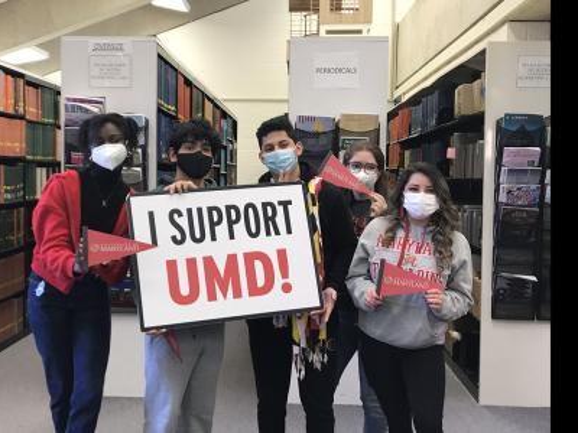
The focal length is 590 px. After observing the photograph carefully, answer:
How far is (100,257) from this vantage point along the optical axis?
1796 millimetres

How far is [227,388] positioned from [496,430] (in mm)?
1685

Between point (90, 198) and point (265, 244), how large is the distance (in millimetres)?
720

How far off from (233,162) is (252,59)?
343cm

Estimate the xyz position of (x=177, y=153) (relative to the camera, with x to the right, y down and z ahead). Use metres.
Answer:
(-0.40, -0.22, 2.07)

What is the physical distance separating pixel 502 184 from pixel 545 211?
0.32 meters

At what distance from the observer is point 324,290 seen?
2078 millimetres

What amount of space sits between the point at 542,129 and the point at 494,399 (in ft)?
5.74

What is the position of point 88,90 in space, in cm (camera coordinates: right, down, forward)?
(-122, -77, 351)

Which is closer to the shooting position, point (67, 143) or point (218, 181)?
point (67, 143)

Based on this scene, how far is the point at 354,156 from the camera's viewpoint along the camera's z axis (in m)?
2.82

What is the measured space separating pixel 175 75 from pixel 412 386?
317cm

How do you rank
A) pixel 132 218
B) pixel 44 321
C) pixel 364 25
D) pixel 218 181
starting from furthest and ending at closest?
pixel 218 181 → pixel 364 25 → pixel 44 321 → pixel 132 218

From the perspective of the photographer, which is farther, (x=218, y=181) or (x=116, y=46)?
(x=218, y=181)

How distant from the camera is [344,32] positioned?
5.17 m

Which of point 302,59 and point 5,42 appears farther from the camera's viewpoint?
point 5,42

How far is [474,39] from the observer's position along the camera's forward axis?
588cm

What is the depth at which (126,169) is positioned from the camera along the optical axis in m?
3.46

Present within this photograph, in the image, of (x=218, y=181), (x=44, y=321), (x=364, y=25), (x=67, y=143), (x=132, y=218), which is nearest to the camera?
(x=132, y=218)

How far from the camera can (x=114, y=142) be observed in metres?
2.28

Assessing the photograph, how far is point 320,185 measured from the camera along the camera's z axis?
2.14 metres

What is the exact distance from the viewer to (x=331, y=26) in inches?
198

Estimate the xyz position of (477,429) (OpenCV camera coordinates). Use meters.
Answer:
(1.09, 1.24, 3.52)
